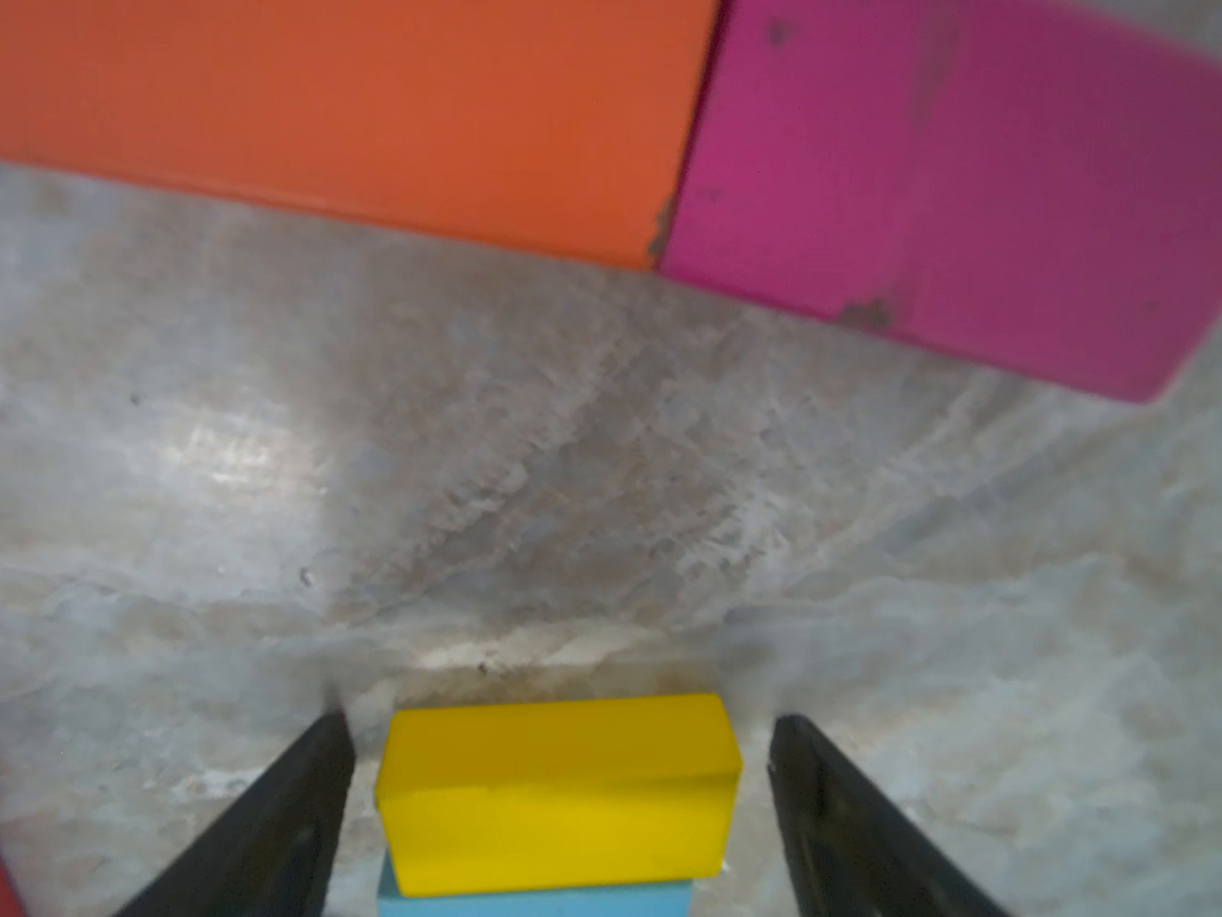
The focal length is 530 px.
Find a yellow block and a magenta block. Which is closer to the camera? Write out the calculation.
Yellow block: at (527, 796), depth ≈ 8.2 cm
Magenta block: at (975, 174), depth ≈ 5.3 cm
Compare the depths: 5.3 < 8.2
Closer: magenta block
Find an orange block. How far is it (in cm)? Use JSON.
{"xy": [454, 101], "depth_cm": 4.7}
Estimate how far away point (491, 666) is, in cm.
9.4
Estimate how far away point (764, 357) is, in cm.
7.4
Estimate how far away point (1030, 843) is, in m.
0.129
